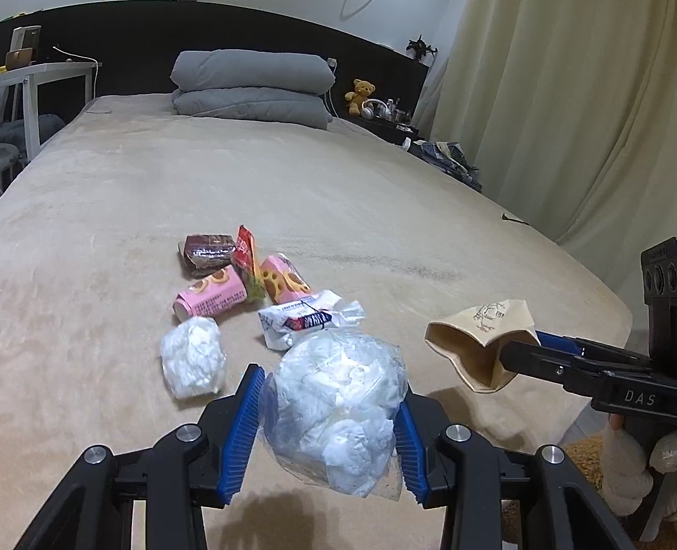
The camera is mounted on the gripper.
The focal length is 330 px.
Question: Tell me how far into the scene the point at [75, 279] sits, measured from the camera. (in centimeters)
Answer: 24.1 cm.

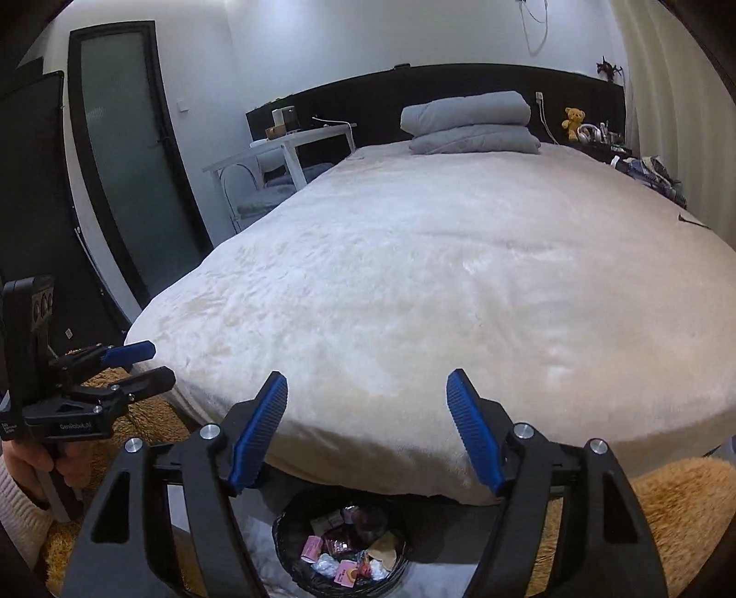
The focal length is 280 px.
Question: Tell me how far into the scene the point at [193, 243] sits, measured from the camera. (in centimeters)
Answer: 159.0 cm.

